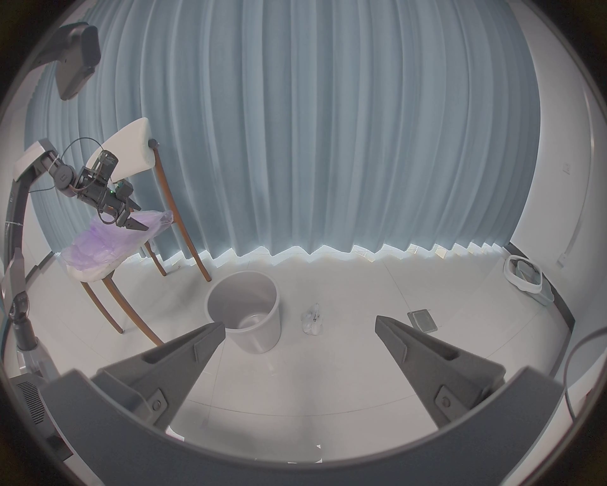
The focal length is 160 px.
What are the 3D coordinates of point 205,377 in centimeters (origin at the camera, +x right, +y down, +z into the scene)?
(-33.4, 46.1, 41.2)

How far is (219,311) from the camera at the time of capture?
48.2cm

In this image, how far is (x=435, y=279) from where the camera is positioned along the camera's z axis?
72.9 cm

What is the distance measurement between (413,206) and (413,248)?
1.071ft

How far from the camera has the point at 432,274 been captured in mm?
758

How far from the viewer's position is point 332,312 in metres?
0.647

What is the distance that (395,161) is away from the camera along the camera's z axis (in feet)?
2.088

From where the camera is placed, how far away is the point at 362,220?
32.84 inches

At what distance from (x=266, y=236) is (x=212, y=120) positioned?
2.030 feet

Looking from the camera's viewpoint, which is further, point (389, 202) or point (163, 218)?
point (389, 202)

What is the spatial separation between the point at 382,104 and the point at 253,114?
542 mm

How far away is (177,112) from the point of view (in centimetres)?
47.3

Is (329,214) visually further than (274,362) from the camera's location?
Yes

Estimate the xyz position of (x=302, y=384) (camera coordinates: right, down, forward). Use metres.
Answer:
(-0.001, 0.447, 0.422)

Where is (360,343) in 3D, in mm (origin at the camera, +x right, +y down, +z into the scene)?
(215, 365, 528)

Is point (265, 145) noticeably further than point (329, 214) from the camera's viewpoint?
No

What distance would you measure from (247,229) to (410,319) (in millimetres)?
909

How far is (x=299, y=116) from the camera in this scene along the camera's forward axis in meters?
0.595

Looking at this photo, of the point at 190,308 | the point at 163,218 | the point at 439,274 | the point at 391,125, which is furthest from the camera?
the point at 439,274

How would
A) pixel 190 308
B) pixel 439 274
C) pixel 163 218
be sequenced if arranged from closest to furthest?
pixel 163 218 → pixel 190 308 → pixel 439 274

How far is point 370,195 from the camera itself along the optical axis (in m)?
0.761

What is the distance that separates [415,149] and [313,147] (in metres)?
0.501

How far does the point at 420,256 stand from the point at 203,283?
50.20 inches
